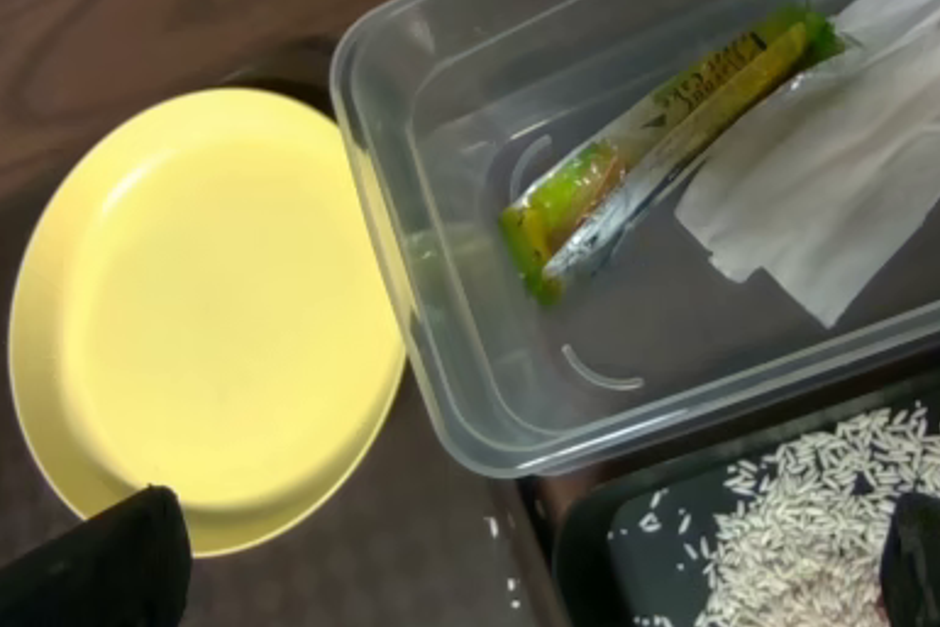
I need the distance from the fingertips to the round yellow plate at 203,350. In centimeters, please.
27.0

